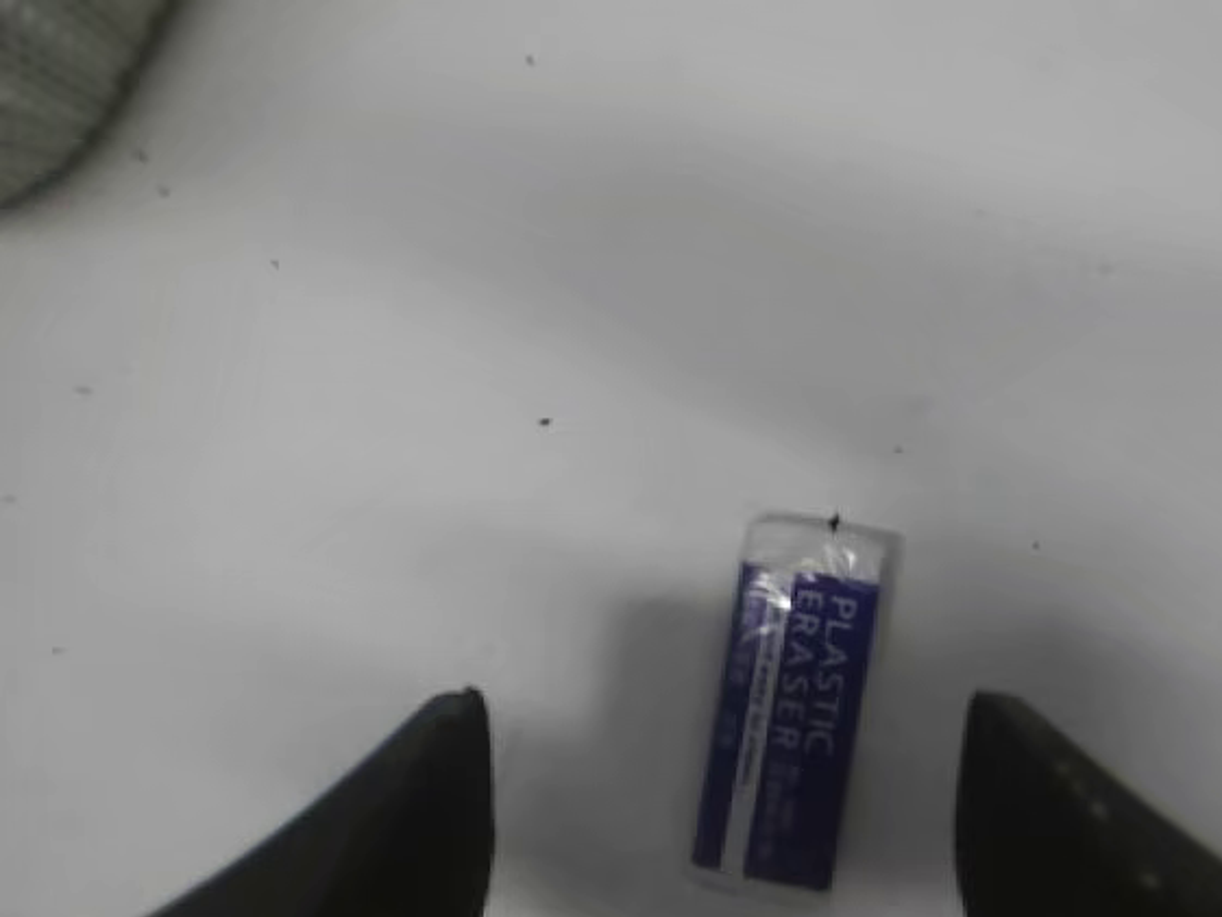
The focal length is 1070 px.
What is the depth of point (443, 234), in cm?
16.8
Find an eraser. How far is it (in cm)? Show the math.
Pixel: (811, 571)
Endpoints: (757, 884), (824, 519)
Size in pixels = sqrt((824 - 757)**2 + (884 - 519)**2) = 371 px
True size ~ 5.3 cm
Depth = focal length * true size / size in pixels = 1070 * 5.3 / 371 = 15.3 cm
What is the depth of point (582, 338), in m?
0.17
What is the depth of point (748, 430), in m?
0.16
